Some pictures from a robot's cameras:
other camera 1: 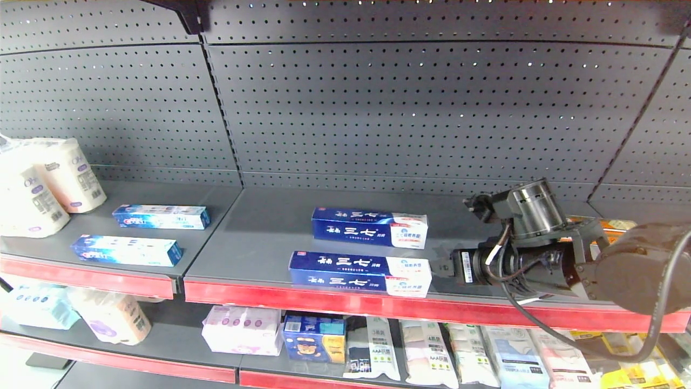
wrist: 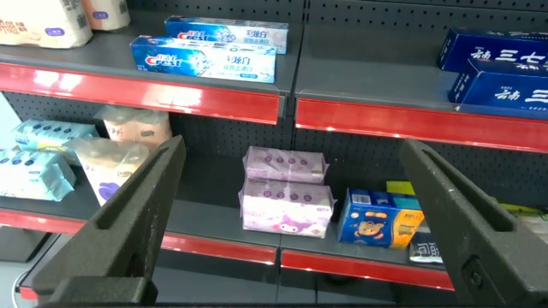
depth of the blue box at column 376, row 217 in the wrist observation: 591 mm
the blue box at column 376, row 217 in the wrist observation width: 167 mm
